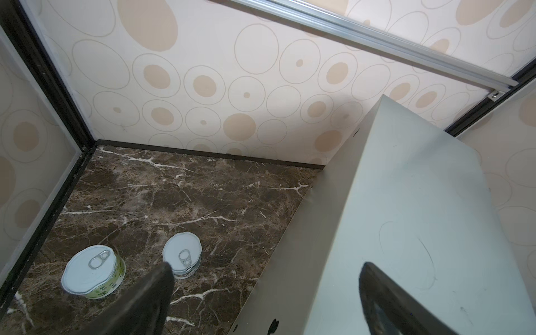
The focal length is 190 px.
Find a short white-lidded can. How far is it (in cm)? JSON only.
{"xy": [95, 269], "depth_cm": 33.4}
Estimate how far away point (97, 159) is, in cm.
51.2
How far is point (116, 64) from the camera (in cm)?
42.7
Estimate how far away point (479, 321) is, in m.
0.165
